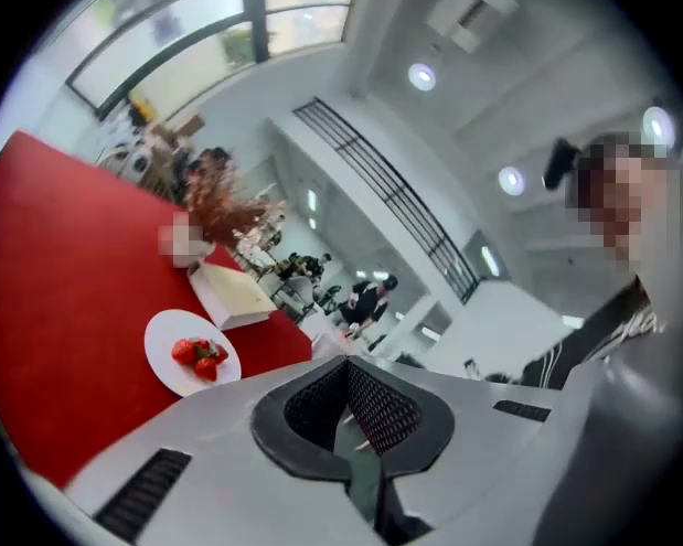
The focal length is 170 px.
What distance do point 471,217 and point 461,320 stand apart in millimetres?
2566

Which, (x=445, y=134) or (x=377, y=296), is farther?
(x=445, y=134)

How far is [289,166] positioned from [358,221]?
9.382 feet

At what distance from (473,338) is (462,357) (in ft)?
1.488

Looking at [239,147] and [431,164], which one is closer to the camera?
[239,147]

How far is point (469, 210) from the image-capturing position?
11.164 feet

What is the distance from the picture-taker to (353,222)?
158.10 inches

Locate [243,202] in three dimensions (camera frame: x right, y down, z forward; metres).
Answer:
(-0.193, -0.140, 0.288)

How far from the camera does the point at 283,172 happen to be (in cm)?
473.2

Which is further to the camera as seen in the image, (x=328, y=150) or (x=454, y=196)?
(x=454, y=196)

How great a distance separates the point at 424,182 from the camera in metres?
3.343

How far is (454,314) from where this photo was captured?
130.62 inches

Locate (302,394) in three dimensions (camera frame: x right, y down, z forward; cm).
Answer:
(-1.7, 5.3, 6.2)

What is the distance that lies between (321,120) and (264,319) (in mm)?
4377

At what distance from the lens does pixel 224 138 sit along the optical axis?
2.349 meters

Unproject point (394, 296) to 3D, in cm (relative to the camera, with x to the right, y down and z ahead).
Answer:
(156.5, 68.5, 477.7)

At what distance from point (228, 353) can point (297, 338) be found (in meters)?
0.337

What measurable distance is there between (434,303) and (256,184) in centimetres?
564.1

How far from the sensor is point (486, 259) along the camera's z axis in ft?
12.647

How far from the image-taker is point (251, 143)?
297.7 centimetres

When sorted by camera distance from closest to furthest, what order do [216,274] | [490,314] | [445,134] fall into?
[216,274] < [490,314] < [445,134]

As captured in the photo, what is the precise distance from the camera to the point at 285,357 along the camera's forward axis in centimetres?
39.4

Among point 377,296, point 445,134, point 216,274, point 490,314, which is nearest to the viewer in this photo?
point 216,274
